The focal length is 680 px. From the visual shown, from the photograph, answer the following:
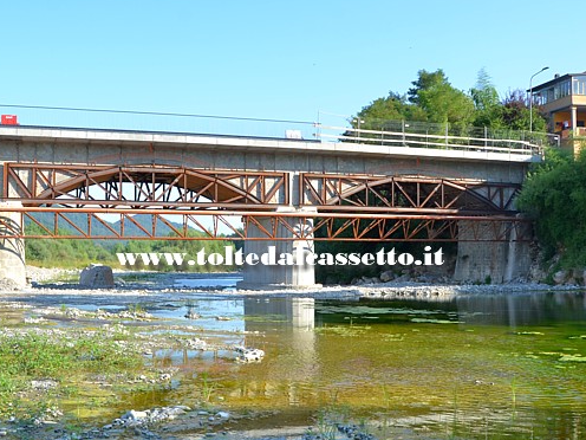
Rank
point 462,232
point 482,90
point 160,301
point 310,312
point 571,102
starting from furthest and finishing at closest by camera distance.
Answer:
point 482,90
point 571,102
point 462,232
point 160,301
point 310,312

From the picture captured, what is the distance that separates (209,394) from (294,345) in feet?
18.6

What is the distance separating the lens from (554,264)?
42805 millimetres

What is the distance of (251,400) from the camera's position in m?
9.02

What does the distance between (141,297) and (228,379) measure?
22242 mm

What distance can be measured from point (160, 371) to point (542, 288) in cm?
3248

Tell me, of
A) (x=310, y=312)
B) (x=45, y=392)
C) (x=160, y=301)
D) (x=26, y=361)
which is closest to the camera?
(x=45, y=392)

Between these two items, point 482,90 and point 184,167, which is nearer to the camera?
point 184,167

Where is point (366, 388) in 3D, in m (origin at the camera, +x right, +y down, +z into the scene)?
(1.08, 2.46, 10.02)

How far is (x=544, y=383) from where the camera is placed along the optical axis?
10608 mm

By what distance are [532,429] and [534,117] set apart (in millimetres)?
61832

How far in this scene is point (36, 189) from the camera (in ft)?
109

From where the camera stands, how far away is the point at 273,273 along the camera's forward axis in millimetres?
40597

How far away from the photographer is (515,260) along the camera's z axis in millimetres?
45783

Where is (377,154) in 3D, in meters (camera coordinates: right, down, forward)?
(4.90, -3.81, 40.42)

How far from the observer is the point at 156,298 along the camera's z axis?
102 feet

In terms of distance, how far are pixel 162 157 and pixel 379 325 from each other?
19949mm

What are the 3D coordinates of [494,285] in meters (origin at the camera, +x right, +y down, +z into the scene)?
(12.12, 3.98, 42.07)

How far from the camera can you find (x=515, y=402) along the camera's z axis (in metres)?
9.17

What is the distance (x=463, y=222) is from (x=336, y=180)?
1338cm

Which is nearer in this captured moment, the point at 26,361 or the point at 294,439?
the point at 294,439

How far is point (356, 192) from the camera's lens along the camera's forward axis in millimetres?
41065

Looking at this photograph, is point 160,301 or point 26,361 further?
point 160,301
